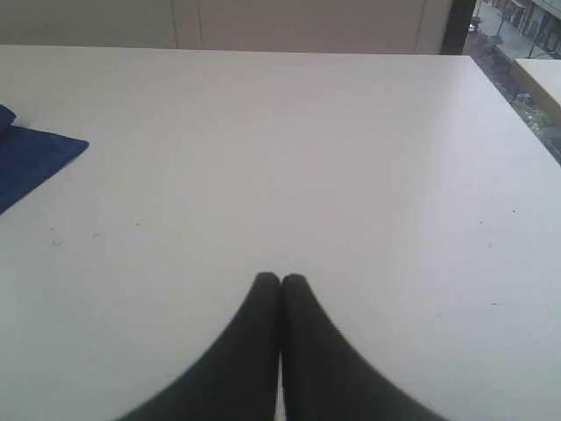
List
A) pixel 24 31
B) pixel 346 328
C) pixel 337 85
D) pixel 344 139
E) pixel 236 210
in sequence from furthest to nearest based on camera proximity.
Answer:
pixel 24 31 → pixel 337 85 → pixel 344 139 → pixel 236 210 → pixel 346 328

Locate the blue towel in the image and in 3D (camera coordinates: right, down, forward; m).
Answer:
(31, 158), at (-0.251, -0.033, 0.441)

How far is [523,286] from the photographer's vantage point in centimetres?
30.9

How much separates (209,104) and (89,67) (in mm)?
237

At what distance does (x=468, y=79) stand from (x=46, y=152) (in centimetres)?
53.3

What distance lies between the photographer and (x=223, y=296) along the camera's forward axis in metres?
0.305

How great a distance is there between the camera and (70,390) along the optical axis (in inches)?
9.97

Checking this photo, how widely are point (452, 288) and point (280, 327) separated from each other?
0.250m

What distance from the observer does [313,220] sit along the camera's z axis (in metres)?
0.367

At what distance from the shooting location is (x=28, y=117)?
52.8 cm

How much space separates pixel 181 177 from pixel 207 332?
181mm

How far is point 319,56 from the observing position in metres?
0.677

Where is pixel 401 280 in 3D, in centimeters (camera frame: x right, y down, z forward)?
(8.9, 6.5, 31.6)

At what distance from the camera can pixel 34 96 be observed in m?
0.578

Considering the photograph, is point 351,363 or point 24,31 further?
point 24,31

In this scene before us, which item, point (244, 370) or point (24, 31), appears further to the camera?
point (24, 31)

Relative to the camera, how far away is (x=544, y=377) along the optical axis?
254 millimetres

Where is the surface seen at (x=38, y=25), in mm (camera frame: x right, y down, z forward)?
(-426, -291, 770)
